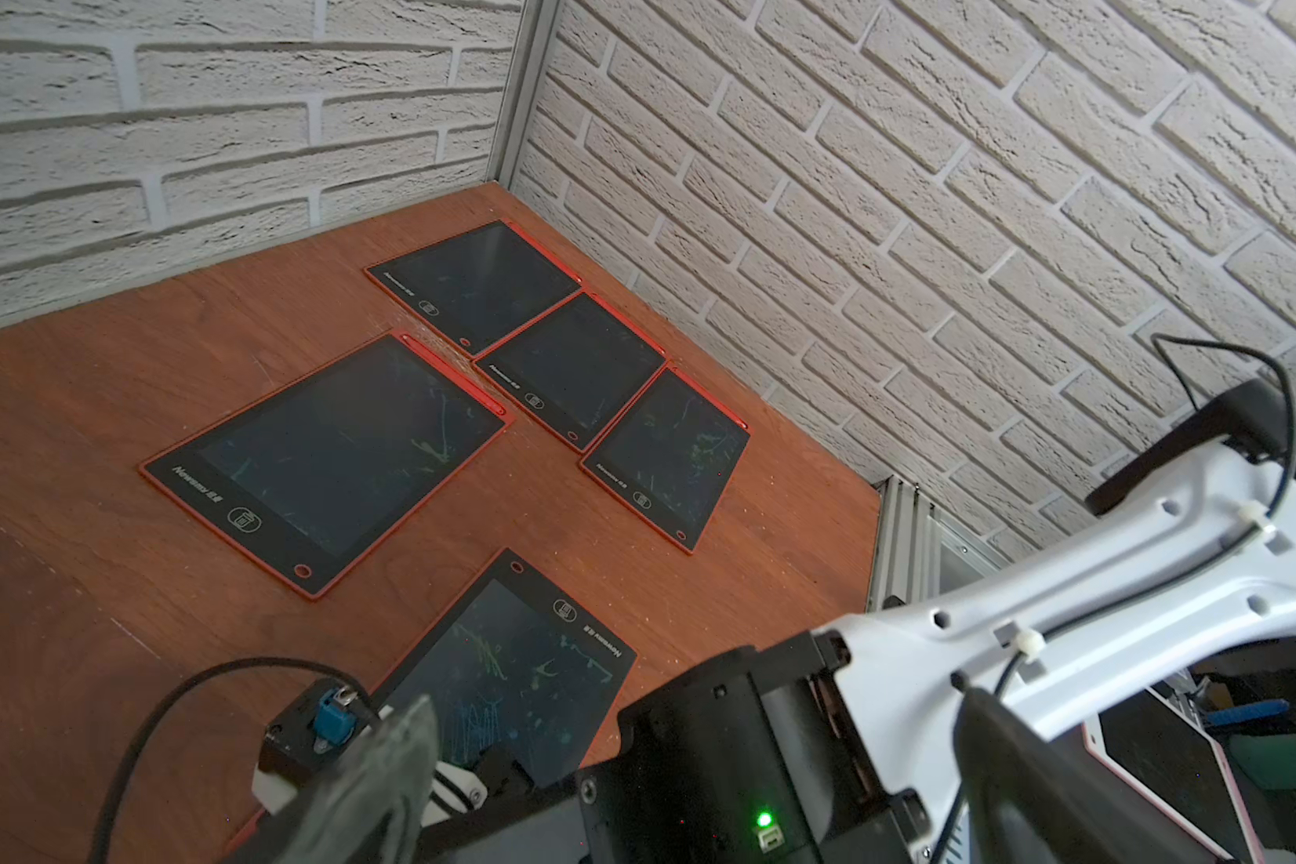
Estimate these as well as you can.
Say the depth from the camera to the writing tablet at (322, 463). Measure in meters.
0.409 meters
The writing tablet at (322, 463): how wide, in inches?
5.7 inches
